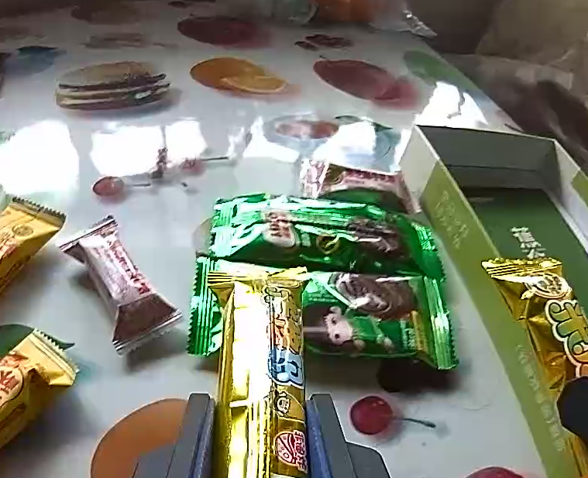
Query: So how much further back is the spot at pixel [201, 15] than the spot at pixel [283, 470], then, in millimeters?
Result: Around 391 millimeters, I think.
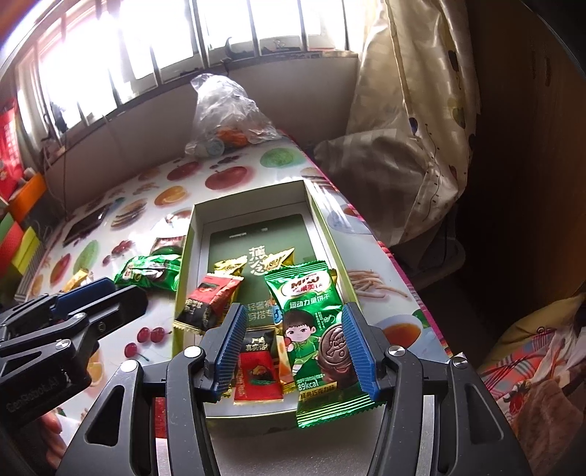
Query: So how much further back is the spot at pixel [369, 90] than the spot at pixel [255, 214], then, in millimeters?
Result: Around 214 millimeters, I think.
